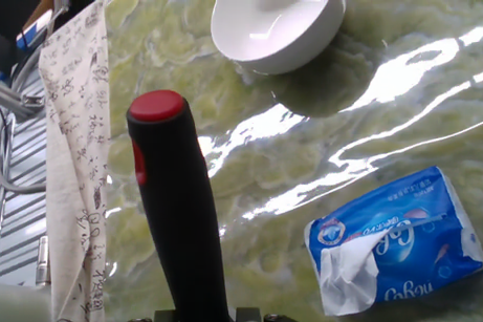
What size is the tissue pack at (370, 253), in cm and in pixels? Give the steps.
Physical span ≈ 14.2 cm
Opposite edges: (318, 276), (465, 214)
Span in the image = √((465 - 318)² + (276 - 214)²) = 160 px
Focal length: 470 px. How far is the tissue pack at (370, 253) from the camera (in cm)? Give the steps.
Distance = focal length × physical span / span in the image = 470 × 14.2 / 160 = 41.7 cm
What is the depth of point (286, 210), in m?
0.564
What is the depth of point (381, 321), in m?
0.459
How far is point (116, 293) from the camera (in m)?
0.685
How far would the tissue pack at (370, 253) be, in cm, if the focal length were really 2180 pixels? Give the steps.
Distance = focal length × physical span / span in the image = 2180 × 14.2 / 160 = 193.5 cm
